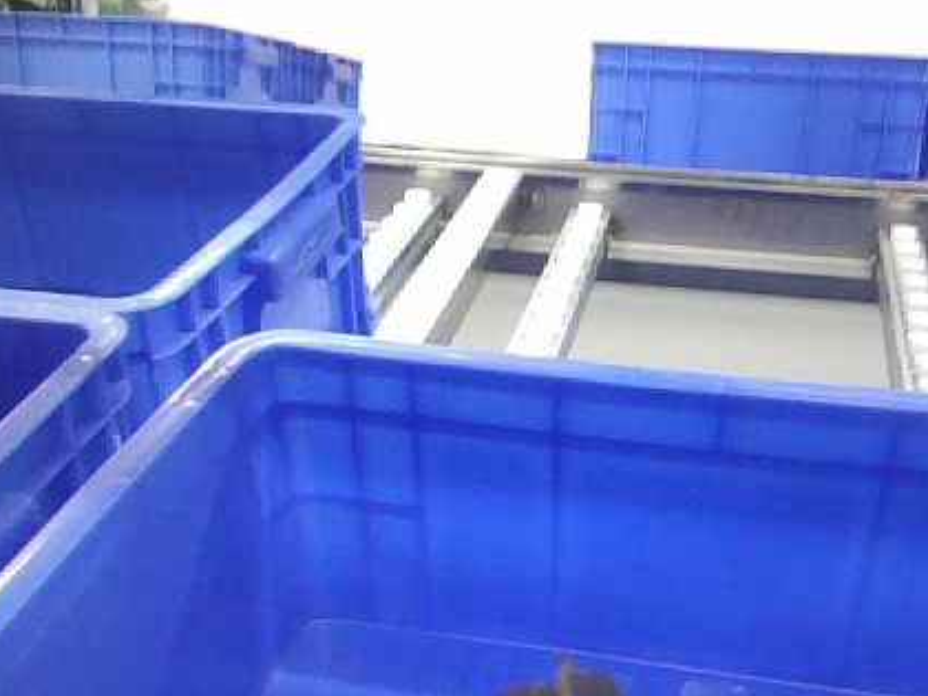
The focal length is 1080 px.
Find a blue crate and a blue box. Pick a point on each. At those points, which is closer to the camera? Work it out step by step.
Blue crate: at (747, 111), depth ≈ 109.0 cm
Blue box: at (217, 199), depth ≈ 72.3 cm
Compare the depths: 72.3 < 109.0
Closer: blue box
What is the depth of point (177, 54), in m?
1.319
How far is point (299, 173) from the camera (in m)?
0.598
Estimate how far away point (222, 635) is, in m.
0.444
